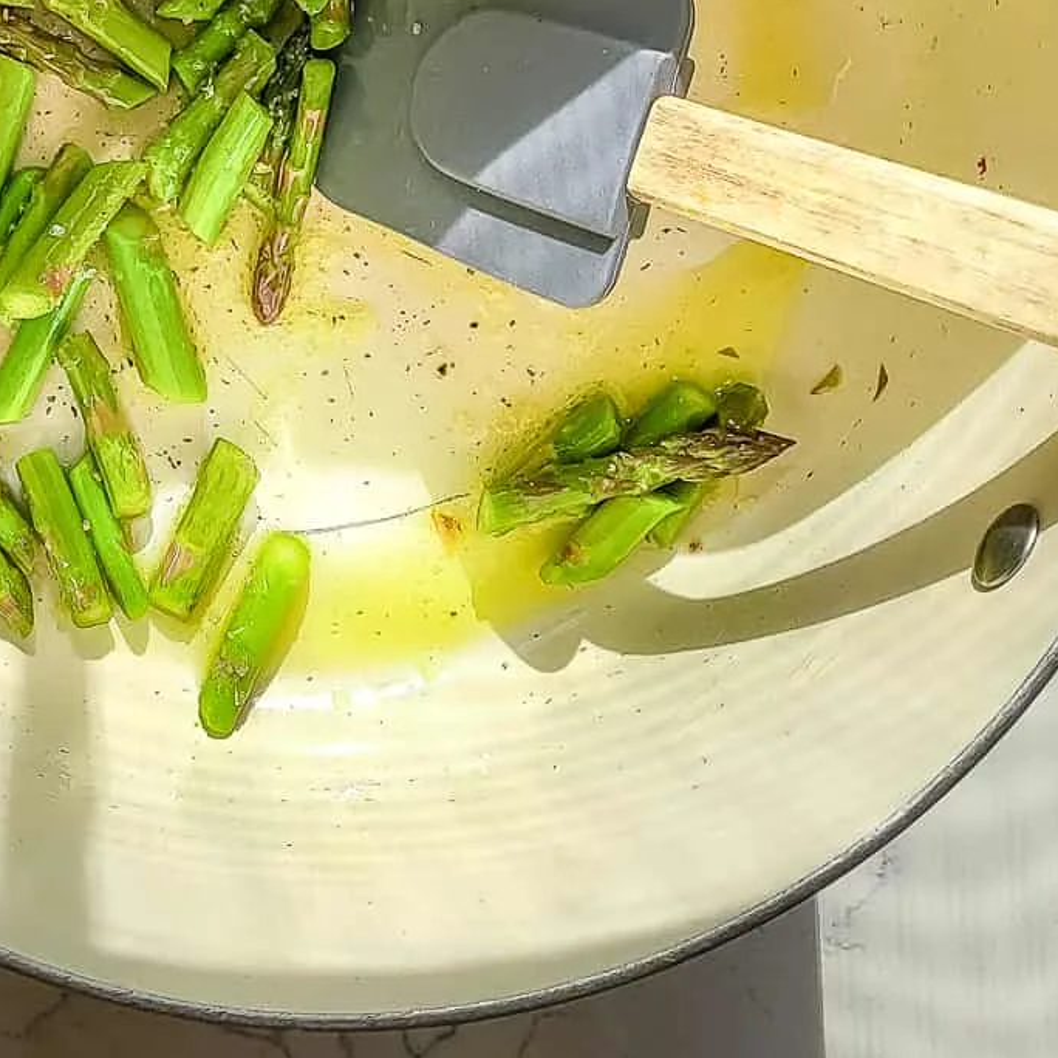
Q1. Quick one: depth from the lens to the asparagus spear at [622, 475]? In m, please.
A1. About 0.430 m.

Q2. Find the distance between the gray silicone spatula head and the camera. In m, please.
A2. 0.411 m.

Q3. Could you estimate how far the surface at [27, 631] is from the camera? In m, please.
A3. Approximately 0.440 m.

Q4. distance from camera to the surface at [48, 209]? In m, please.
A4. Around 0.436 m.

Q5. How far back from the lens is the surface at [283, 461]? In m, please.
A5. 0.448 m or so.

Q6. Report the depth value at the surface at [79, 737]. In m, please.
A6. Approximately 0.434 m.

